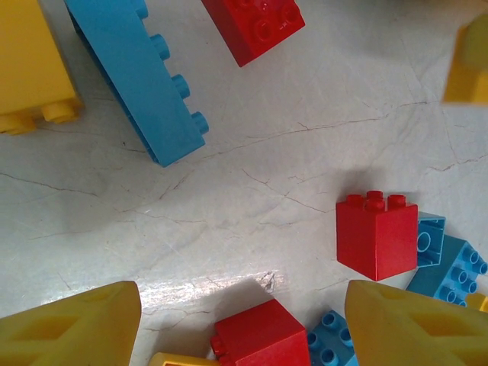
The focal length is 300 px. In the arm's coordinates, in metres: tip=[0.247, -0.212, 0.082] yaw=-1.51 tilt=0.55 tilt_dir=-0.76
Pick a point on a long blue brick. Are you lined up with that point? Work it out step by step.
Long blue brick: pixel (136, 75)
Where the gripper would land: (189, 243)
Gap right in the picture ≈ -0.026 m
Gap up in the picture ≈ 0.072 m
Picture right, in the arm's axes = (cos(yaw), sin(yaw)) = (cos(-1.51), sin(-1.51)) = (0.061, -0.998)
Picture up, in the arm's axes = (-sin(yaw), cos(yaw)) = (0.998, 0.061)
Move = gap right × picture right + gap up × picture up = -0.026 × (0.061, -0.998) + 0.072 × (0.998, 0.061) = (0.070, 0.030) m
Target = tip + move = (0.247, -0.212) + (0.070, 0.030) = (0.317, -0.182) m
Length of the move = √(0.070² + 0.030²) = 0.076 m
Lined up (within 0.02 m)? 0.076 ≥ 0.02, so no
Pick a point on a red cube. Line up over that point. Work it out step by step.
Red cube: pixel (377, 236)
Where the gripper would land: (189, 243)
Gap right in the picture ≈ 0.092 m
Gap up in the picture ≈ 0.001 m
Picture right, in the arm's axes = (cos(yaw), sin(yaw)) = (cos(-1.51), sin(-1.51)) = (0.061, -0.998)
Picture up, in the arm's axes = (-sin(yaw), cos(yaw)) = (0.998, 0.061)
Move = gap right × picture right + gap up × picture up = 0.092 × (0.061, -0.998) + 0.001 × (0.998, 0.061) = (0.007, -0.092) m
Target = tip + move = (0.247, -0.212) + (0.007, -0.092) = (0.254, -0.304) m
Length of the move = √(0.007² + (-0.092)²) = 0.092 m
Lined up already (within 0.02 m)? 0.092 ≥ 0.02, so no
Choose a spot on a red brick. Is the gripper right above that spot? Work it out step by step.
Red brick: pixel (259, 335)
Where the gripper would land: (189, 243)
Gap right in the picture ≈ 0.028 m
Gap up in the picture ≈ -0.045 m
Picture right, in the arm's axes = (cos(yaw), sin(yaw)) = (cos(-1.51), sin(-1.51)) = (0.061, -0.998)
Picture up, in the arm's axes = (-sin(yaw), cos(yaw)) = (0.998, 0.061)
Move = gap right × picture right + gap up × picture up = 0.028 × (0.061, -0.998) + (-0.045) × (0.998, 0.061) = (-0.043, -0.031) m
Target = tip + move = (0.247, -0.212) + (-0.043, -0.031) = (0.204, -0.243) m
Length of the move = √((-0.043)² + (-0.031)²) = 0.053 m
Lined up (within 0.02 m)? 0.053 ≥ 0.02, so no
